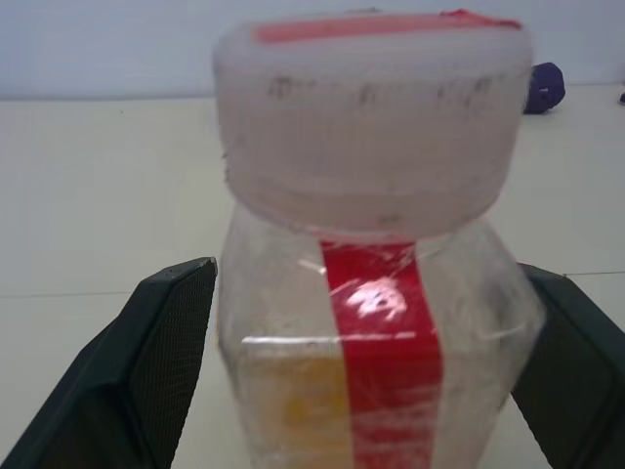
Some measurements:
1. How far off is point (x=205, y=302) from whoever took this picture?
approx. 8.7 centimeters
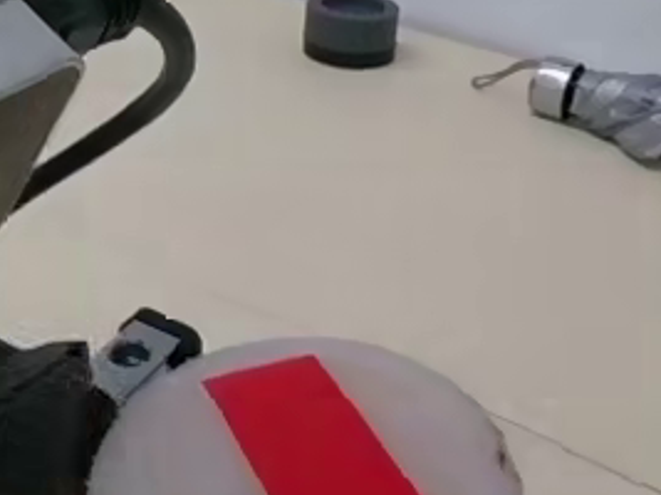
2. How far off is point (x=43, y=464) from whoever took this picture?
approx. 8.5 centimeters
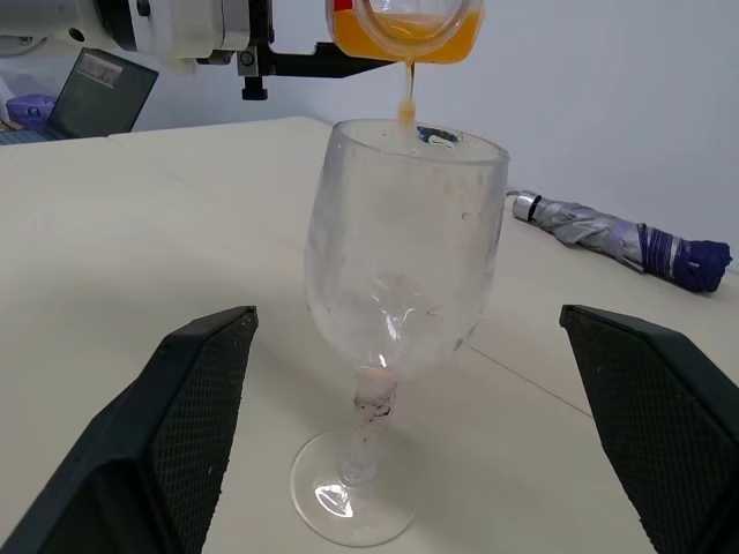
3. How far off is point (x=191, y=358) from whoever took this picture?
approx. 7.1 centimeters
